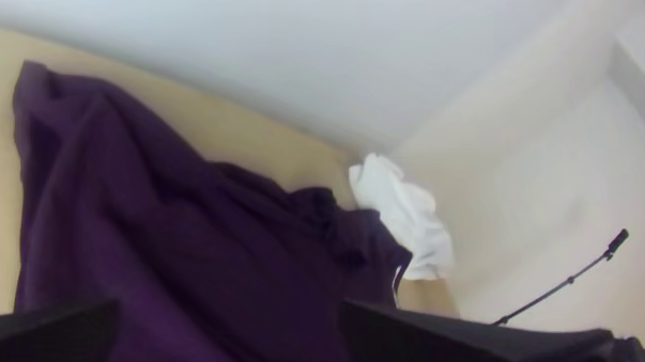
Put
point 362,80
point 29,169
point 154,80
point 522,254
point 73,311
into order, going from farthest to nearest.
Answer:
1. point 522,254
2. point 362,80
3. point 154,80
4. point 29,169
5. point 73,311

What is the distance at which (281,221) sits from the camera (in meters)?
0.420

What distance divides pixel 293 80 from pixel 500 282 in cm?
163.3

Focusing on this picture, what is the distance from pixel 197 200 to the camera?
335 millimetres

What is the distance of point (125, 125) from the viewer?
0.275 meters

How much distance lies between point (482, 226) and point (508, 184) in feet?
0.908

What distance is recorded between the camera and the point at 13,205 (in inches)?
7.66

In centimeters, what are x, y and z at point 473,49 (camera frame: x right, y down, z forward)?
(47.1, -39.2, 100.0)

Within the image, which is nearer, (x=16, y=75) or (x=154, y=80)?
(x=16, y=75)

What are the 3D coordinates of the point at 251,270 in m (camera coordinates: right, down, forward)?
(-0.067, 0.087, 0.343)

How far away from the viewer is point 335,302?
1.355ft

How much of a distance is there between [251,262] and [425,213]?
21.16 inches

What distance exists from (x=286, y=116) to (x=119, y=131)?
675 mm

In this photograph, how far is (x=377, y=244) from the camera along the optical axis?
0.556 metres

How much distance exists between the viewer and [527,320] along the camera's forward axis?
1.420m

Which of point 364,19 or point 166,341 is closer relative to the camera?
point 166,341

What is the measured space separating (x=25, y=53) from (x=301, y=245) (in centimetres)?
38.5

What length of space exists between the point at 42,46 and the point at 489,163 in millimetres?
1973

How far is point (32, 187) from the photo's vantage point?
8.00 inches

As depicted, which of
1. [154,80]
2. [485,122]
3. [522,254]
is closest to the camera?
[154,80]

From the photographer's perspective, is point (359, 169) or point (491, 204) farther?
point (491, 204)

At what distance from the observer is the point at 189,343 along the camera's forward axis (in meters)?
0.228

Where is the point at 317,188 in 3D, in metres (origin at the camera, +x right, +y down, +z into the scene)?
(-0.007, 0.010, 0.477)
